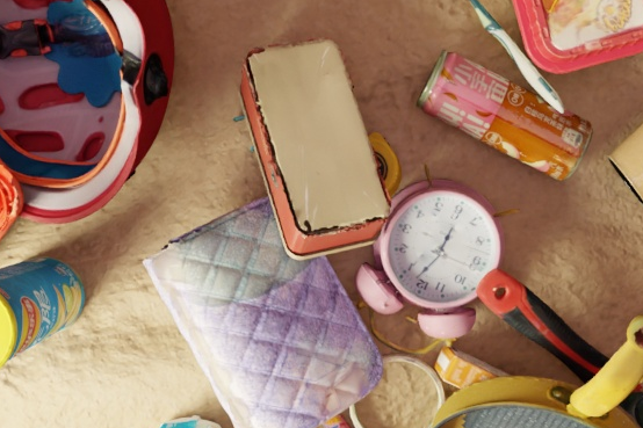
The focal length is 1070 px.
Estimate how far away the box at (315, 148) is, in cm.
86.8
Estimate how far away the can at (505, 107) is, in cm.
91.9
